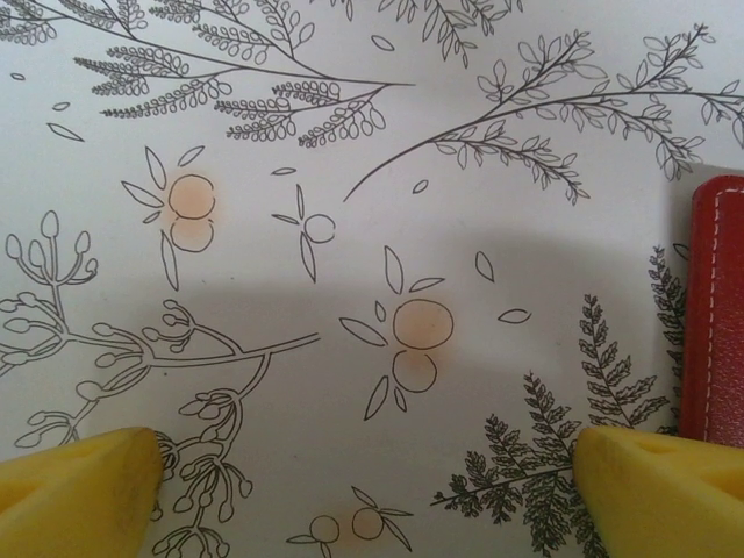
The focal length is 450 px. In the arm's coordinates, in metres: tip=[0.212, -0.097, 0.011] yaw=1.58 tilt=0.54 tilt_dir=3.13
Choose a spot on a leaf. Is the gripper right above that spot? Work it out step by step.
Leaf: at (357, 328)
Going straight down, the gripper lands at: (384, 442)
Error right in the image ≈ -0.005 m
Error up in the image ≈ 0.024 m
Image right, in the arm's axes = (cos(yaw), sin(yaw)) = (cos(1.58), sin(1.58)) = (-0.009, 1.000)
Image up, in the arm's axes = (-sin(yaw), cos(yaw)) = (-1.000, -0.009)
Move = error right × image right + error up × image up = -0.005 × (-0.009, 1.000) + 0.024 × (-1.000, -0.009) = (-0.024, -0.005) m
Target = tip + move = (0.212, -0.097) + (-0.024, -0.005) = (0.188, -0.102) m
Length of the move = √((-0.024)² + (-0.005)²) = 0.025 m
Lined up (within 0.02 m)? 0.025 ≥ 0.02, so no
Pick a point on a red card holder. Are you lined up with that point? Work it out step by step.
Red card holder: at (712, 413)
Going straight down, the gripper lands at: (384, 442)
Error right in the image ≈ 0.064 m
Error up in the image ≈ 0.006 m
Image right, in the arm's axes = (cos(yaw), sin(yaw)) = (cos(1.58), sin(1.58)) = (-0.009, 1.000)
Image up, in the arm's axes = (-sin(yaw), cos(yaw)) = (-1.000, -0.009)
Move = error right × image right + error up × image up = 0.064 × (-0.009, 1.000) + 0.006 × (-1.000, -0.009) = (-0.007, 0.064) m
Target = tip + move = (0.212, -0.097) + (-0.007, 0.064) = (0.205, -0.033) m
Length of the move = √((-0.007)² + 0.064²) = 0.064 m
Lined up (within 0.02 m)? 0.064 ≥ 0.02, so no
